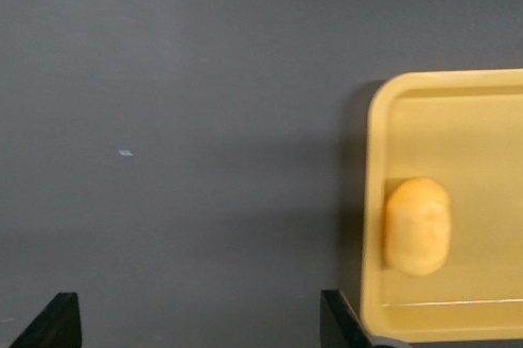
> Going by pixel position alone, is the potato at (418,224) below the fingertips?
No.
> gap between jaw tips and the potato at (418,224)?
Around 253 millimetres.
